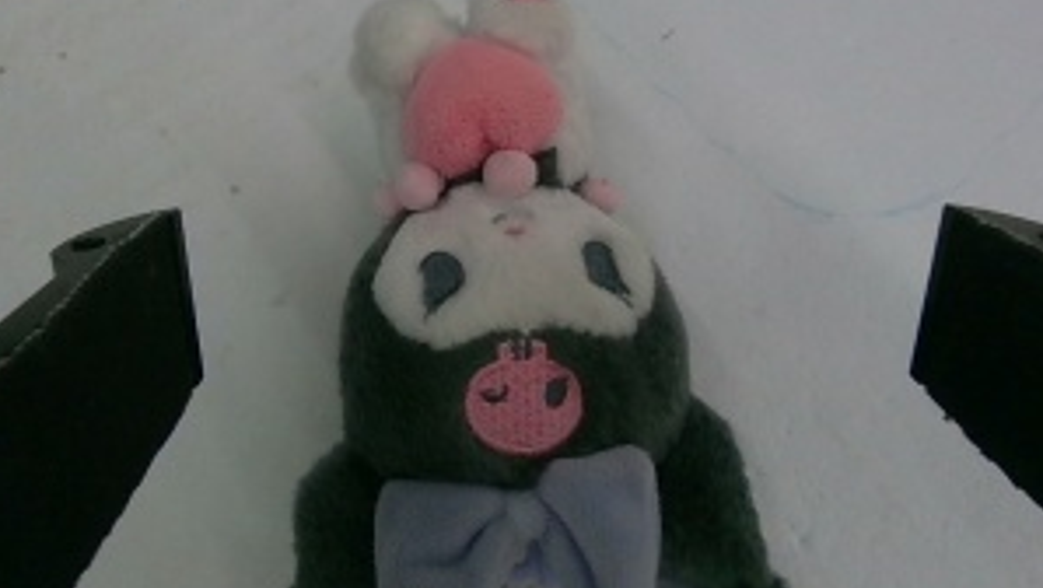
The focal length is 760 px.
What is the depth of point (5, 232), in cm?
19.3
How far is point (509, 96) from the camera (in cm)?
13.8
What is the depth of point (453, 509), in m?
0.12
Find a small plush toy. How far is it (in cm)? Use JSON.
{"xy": [526, 495], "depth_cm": 12.1}
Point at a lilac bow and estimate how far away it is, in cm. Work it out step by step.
Location: (460, 530)
Edge pixels: (376, 537), (659, 537)
Apparent size = 659 - 376 = 283 px
True size ≈ 4.5 cm
Depth = focal length × true size / apparent size = 760 × 4.5 / 283 = 12.1 cm
